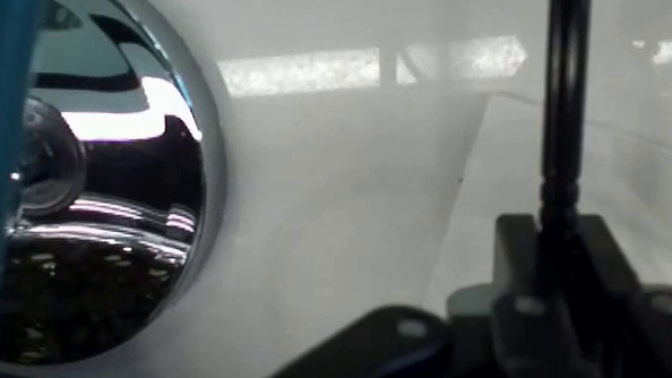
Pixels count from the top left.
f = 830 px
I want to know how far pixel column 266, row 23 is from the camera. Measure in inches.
That's 10 in.
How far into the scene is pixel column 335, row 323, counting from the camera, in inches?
The depth is 10 in.
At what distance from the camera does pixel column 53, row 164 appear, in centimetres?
Close to 25 cm.
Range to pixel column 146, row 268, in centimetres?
About 25 cm from the camera.
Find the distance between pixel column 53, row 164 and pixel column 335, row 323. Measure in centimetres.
I'd say 10 cm.
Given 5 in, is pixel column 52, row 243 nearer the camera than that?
no
